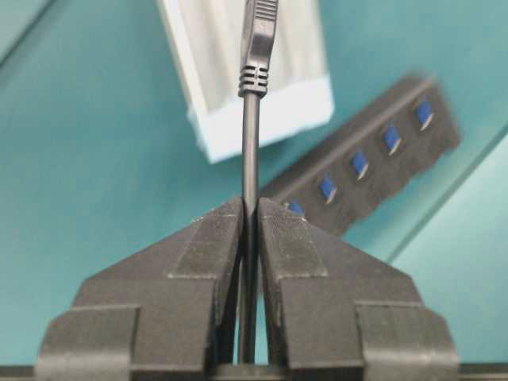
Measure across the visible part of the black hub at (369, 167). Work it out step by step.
Physical span ≈ 4.7 cm
Edge pixels: (338, 127), (392, 196)
Span in pixels = √((392 − 338)² + (196 − 127)²) = 88 px
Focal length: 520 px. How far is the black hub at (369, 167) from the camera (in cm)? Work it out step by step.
Distance = focal length × physical span ÷ span in pixels = 520 × 4.7 ÷ 88 = 27.8 cm
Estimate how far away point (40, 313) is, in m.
0.265
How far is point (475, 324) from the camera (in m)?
0.356
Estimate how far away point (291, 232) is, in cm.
11.3
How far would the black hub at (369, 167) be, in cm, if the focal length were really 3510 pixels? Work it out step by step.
Distance = focal length × physical span ÷ span in pixels = 3510 × 4.7 ÷ 88 = 187.5 cm
